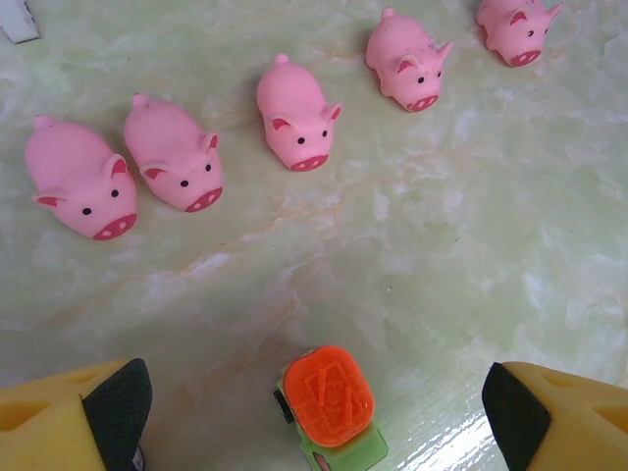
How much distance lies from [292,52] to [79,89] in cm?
10.4

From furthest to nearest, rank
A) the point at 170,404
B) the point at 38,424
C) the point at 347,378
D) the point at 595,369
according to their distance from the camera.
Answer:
the point at 595,369
the point at 170,404
the point at 347,378
the point at 38,424

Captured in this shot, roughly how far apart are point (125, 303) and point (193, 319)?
2.8cm

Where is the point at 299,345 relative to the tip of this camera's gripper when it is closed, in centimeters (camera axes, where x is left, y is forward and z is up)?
(0.7, 6.4, -1.6)

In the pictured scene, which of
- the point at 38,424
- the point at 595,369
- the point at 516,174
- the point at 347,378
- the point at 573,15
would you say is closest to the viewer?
the point at 38,424

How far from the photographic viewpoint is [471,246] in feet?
0.614

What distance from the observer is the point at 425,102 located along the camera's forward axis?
0.635 ft

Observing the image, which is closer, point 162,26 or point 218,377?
point 218,377

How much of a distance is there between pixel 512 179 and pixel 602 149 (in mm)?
67

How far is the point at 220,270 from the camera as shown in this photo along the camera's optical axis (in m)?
0.163

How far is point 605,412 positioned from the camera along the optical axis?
0.215 feet

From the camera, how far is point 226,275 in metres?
0.162

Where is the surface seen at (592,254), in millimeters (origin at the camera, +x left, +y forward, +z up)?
(-145, 199, -10)

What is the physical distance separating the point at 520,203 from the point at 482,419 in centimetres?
10.8

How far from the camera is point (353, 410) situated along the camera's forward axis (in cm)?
12.2

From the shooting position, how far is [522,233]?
0.195 m

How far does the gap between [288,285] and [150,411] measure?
0.071m

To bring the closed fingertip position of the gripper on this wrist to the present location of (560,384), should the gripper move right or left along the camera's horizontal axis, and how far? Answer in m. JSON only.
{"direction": "right", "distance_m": 0.049}

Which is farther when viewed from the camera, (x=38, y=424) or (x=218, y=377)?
(x=218, y=377)

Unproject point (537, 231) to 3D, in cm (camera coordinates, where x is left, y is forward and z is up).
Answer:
(-11.5, 19.7, 0.2)

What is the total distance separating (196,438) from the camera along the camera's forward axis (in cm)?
14.3

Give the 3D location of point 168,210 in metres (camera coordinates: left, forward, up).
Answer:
(0.063, 0.166, 0.011)

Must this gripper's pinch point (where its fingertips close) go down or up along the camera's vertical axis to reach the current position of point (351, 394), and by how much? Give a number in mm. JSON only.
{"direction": "down", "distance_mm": 21}

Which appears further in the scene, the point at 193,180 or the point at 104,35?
the point at 104,35

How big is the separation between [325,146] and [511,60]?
5.23 inches

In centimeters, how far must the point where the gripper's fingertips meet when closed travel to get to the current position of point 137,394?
4.7

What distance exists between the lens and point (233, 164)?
0.582ft
